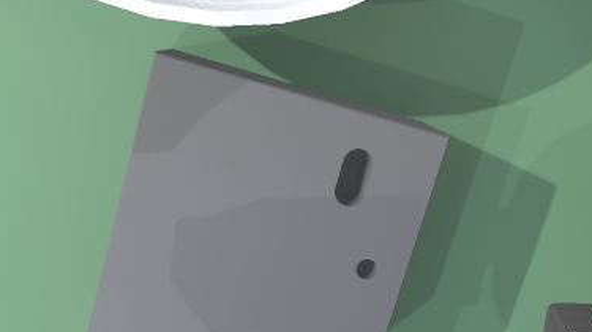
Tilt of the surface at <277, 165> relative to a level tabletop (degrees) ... 0 deg
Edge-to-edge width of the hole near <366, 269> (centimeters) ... 0.5 centimetres
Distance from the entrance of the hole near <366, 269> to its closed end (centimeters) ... 0.5 centimetres
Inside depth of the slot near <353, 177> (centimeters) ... 1.4 centimetres
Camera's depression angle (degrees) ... 79 deg
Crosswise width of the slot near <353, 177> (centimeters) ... 0.7 centimetres
